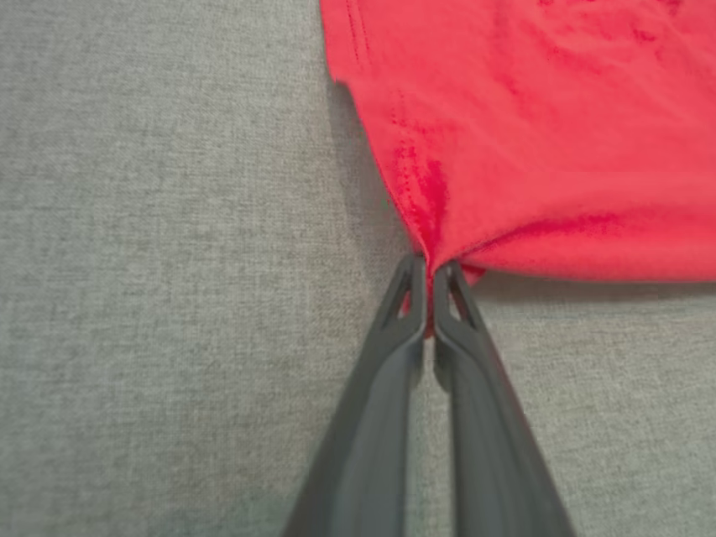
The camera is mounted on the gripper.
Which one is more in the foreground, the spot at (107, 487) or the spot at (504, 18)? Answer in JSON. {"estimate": "spot at (107, 487)"}
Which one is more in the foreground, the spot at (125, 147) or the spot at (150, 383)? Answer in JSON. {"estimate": "spot at (150, 383)"}
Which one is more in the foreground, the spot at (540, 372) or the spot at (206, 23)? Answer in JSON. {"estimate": "spot at (540, 372)"}
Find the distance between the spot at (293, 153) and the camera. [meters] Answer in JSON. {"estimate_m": 0.135}
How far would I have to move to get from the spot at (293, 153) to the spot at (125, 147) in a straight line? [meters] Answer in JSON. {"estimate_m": 0.048}
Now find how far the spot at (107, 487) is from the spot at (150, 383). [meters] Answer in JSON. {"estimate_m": 0.023}
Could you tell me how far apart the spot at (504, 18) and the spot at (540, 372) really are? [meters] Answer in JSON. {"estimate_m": 0.164}
